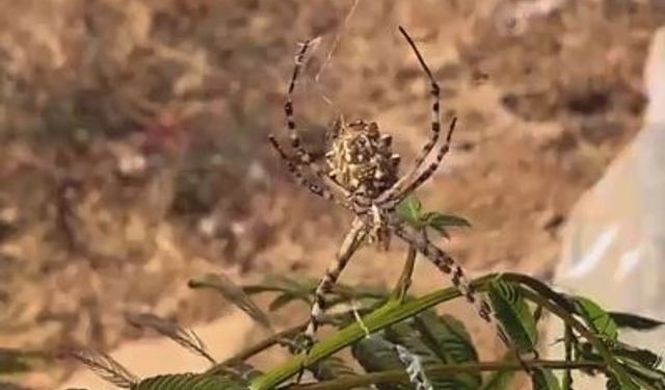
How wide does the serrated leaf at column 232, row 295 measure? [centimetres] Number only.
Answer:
0.3
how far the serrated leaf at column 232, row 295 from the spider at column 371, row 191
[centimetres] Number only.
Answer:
6.6
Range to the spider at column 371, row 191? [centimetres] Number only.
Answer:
38.2
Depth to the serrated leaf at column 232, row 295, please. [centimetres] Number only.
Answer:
44.0
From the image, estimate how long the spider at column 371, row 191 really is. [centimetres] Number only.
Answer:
6.0
